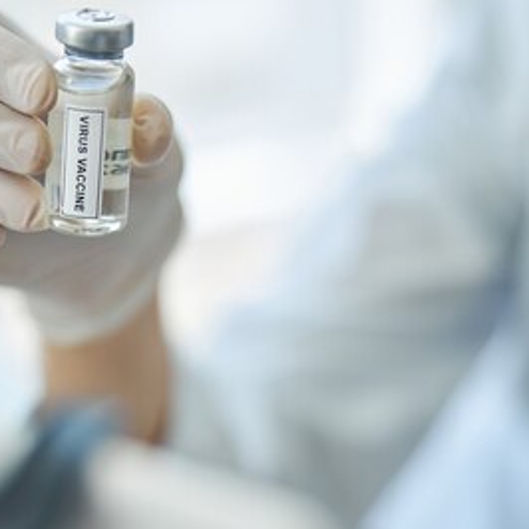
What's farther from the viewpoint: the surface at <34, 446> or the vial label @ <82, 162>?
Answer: The surface at <34, 446>
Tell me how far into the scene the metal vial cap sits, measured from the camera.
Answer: 50.1 centimeters
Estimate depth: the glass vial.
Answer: 51.4 centimeters
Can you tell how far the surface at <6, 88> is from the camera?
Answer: 53.0 centimeters
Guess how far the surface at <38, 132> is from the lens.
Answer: 53.0 centimeters
